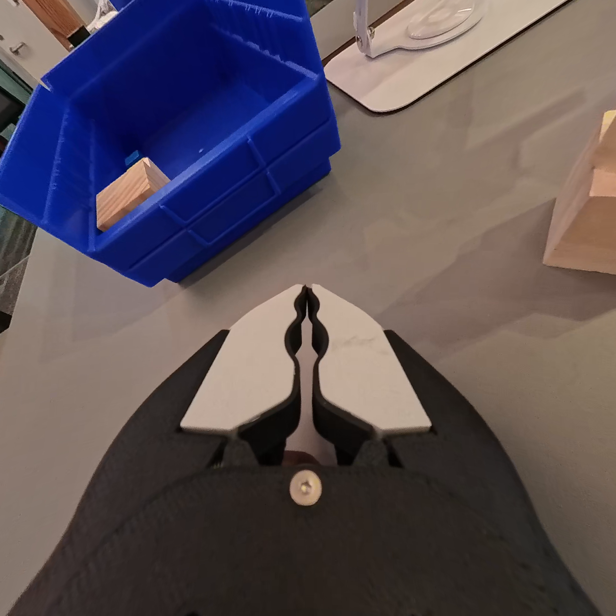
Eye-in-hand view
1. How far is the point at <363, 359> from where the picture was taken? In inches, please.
approx. 3.2 in
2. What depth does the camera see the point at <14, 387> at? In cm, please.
approx. 28.4 cm
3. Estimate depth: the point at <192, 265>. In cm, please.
approx. 24.5 cm
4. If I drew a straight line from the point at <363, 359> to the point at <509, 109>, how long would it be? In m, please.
approx. 0.247 m
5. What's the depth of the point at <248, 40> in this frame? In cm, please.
approx. 24.3 cm
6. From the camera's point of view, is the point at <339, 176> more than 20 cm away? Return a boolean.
true
